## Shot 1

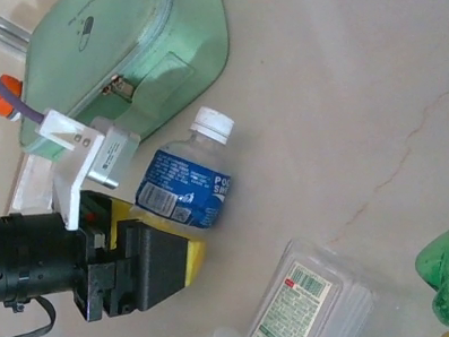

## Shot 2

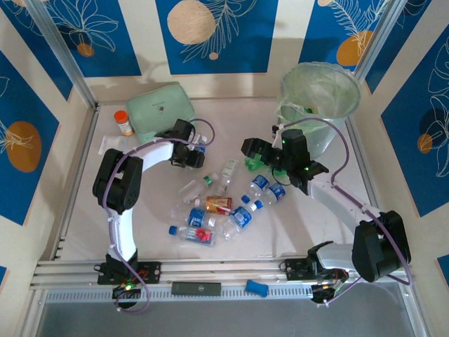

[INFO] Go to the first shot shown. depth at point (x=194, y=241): 31.5 cm.
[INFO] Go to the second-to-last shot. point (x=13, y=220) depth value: 28.0 cm.
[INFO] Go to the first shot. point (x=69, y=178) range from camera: 28.5 cm.
